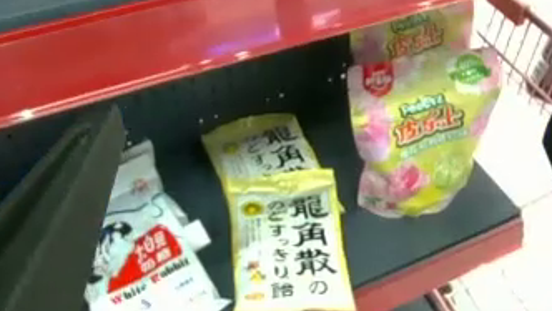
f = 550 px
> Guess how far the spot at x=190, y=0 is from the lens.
In camera coordinates, the spot at x=190, y=0 has a depth of 25.8 cm.
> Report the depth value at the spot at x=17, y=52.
The camera is separated from the spot at x=17, y=52 by 24.2 cm.
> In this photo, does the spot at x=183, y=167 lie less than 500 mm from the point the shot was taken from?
no
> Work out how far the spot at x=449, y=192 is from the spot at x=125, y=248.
A straight line from the spot at x=449, y=192 to the spot at x=125, y=248 would be 37.8 cm long.
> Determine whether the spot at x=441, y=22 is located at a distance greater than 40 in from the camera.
no
